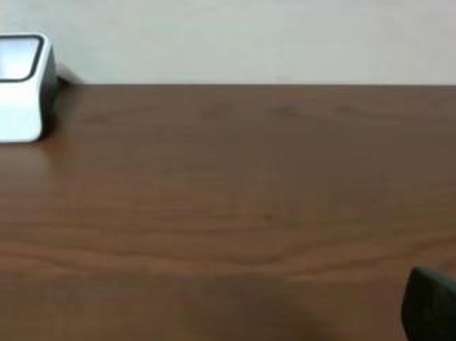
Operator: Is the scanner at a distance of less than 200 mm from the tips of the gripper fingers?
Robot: no
